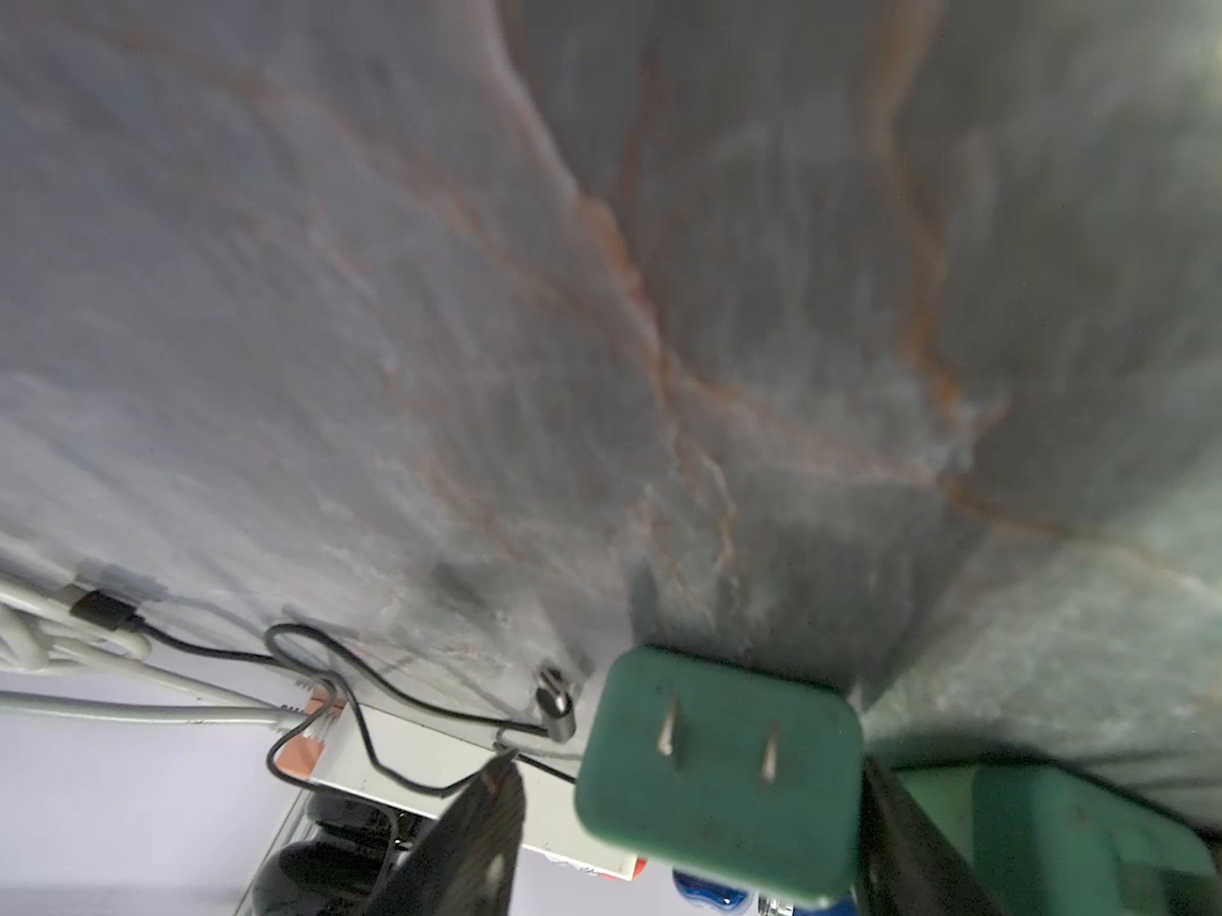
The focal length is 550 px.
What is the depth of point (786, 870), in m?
0.076
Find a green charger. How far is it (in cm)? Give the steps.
Position in the image: (726, 754)
Endpoints: (591, 732), (859, 811)
Size in the image = sqrt((859 - 591)^2 + (811 - 732)^2) = 279 px
Actual size ≈ 4.1 cm
Depth = focal length * actual size / size in the image = 550 * 4.1 / 279 = 8.1 cm
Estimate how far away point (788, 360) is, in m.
0.043
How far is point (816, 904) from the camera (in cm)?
7.7
